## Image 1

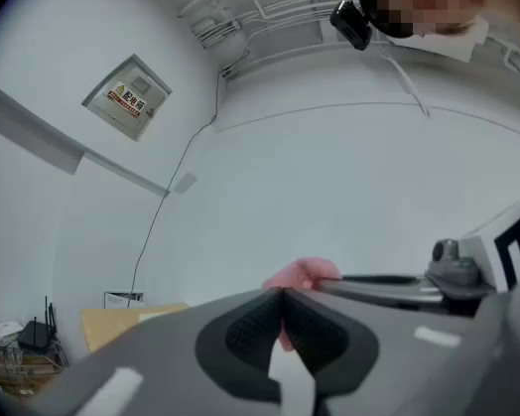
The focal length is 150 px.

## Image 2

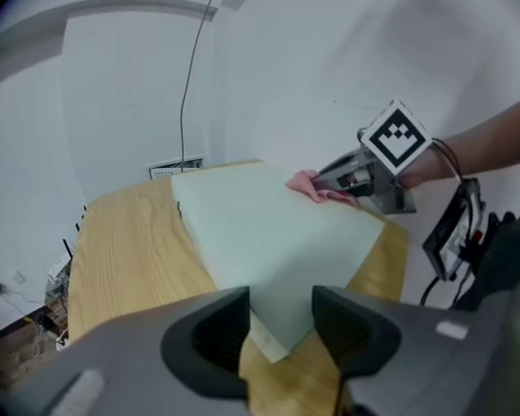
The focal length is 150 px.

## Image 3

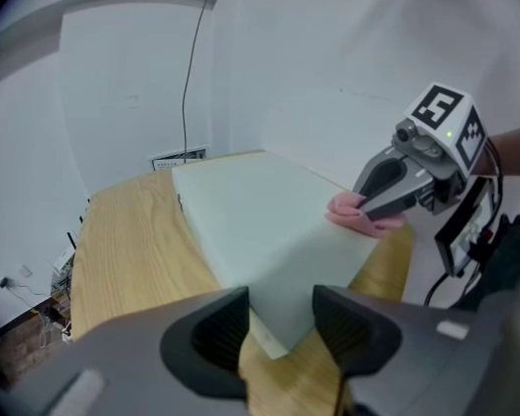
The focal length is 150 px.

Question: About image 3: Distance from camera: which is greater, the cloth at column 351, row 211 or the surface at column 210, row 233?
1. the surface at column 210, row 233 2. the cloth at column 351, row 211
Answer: 2

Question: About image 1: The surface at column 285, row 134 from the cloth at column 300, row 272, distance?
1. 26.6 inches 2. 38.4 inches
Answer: 2

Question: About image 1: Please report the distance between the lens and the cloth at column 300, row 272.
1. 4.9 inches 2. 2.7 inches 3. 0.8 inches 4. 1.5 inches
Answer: 1

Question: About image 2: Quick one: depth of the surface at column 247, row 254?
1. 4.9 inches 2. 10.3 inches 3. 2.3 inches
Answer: 1

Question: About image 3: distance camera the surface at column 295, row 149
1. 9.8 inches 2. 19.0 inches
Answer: 2

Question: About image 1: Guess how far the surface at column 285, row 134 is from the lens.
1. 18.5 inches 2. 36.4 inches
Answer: 2

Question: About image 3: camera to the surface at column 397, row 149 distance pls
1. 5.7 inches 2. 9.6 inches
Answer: 1

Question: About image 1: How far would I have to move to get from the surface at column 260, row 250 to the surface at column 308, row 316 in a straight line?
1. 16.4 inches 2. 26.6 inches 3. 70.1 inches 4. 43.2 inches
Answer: 2

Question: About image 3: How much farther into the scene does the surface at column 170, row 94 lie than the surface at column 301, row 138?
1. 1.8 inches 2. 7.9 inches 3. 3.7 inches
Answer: 3

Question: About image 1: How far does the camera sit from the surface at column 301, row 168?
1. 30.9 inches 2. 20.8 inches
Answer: 1

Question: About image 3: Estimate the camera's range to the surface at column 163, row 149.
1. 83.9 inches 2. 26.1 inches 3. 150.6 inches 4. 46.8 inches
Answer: 2

